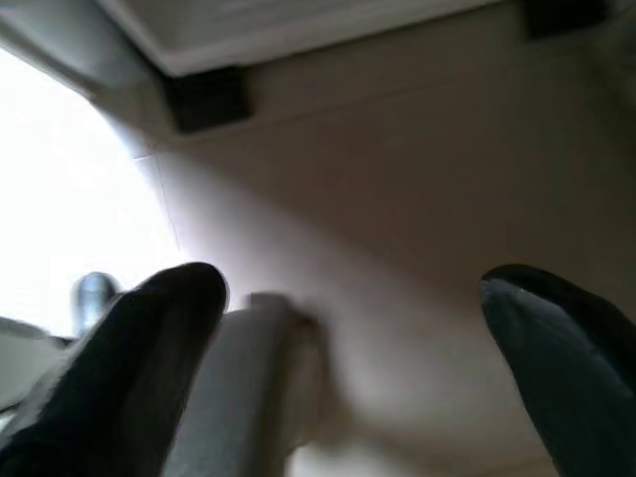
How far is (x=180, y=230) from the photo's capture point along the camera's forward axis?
610 mm

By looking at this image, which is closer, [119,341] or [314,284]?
[119,341]

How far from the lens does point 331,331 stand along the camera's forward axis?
60.4cm

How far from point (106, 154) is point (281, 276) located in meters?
0.318

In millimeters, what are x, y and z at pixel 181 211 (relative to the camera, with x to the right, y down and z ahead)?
(-198, -39, 611)

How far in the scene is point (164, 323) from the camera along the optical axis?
0.230 ft

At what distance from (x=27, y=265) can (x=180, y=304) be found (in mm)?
677

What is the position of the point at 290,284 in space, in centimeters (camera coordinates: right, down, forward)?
(-3.9, 6.6, 60.5)

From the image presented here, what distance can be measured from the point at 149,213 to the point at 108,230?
0.066 metres

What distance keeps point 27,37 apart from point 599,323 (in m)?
0.574

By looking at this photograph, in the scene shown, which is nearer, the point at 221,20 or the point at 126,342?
the point at 126,342

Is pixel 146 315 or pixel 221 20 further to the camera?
pixel 221 20

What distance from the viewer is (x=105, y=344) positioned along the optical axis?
6.3 centimetres

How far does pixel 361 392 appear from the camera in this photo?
603 mm

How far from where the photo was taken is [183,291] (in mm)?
81

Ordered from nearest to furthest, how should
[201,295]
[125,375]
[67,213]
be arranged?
1. [125,375]
2. [201,295]
3. [67,213]

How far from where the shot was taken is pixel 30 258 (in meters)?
0.619

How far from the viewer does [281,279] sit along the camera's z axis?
1.985 feet

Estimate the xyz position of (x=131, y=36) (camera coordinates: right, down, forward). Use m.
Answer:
(-0.209, -0.226, 0.464)

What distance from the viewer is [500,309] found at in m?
0.091

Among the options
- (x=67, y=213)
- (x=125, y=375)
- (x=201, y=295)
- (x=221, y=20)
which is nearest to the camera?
(x=125, y=375)

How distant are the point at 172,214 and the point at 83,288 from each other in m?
0.170

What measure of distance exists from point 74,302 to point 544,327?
0.675m
